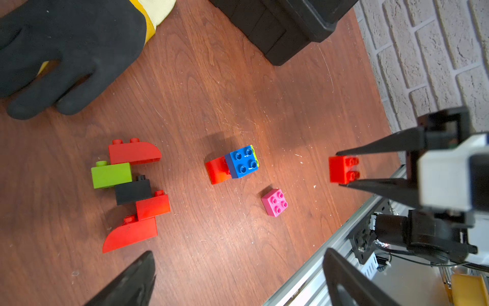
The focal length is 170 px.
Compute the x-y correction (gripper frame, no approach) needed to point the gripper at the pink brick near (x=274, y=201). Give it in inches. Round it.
In the tool frame, pointing the fingers straight at the pink brick near (x=274, y=201) calls for a shift of 2 in right and 4 in down.

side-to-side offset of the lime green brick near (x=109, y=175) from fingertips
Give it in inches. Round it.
About 5 in left, I think.

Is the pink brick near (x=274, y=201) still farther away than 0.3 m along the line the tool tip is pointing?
No.

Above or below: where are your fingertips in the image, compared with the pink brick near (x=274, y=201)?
The fingertips appear below the pink brick near (x=274, y=201) in the image.

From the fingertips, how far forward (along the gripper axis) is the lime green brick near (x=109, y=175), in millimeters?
The lime green brick near (x=109, y=175) is 81 mm ahead.

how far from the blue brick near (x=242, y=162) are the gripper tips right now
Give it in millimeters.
Distance is 126 mm.

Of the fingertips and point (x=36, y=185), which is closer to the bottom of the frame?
The fingertips are closer to the bottom edge than point (x=36, y=185).

